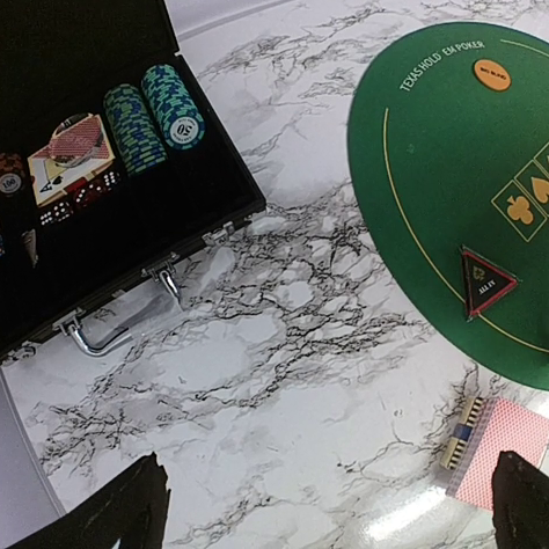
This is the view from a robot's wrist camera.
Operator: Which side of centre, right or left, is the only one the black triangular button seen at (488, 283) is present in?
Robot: Right
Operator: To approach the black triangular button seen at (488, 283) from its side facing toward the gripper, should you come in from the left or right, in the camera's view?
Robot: Left
